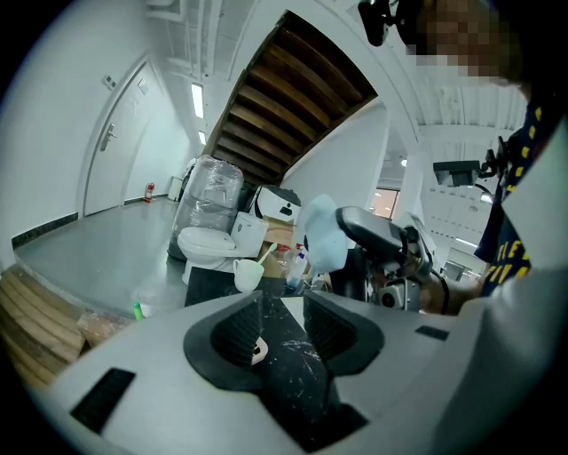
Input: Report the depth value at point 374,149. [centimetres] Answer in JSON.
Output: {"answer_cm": 110.3}
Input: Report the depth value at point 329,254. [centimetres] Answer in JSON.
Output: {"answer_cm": 11.5}
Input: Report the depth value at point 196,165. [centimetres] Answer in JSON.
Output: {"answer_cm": 111.3}
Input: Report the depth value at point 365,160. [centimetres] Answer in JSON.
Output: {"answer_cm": 117.9}
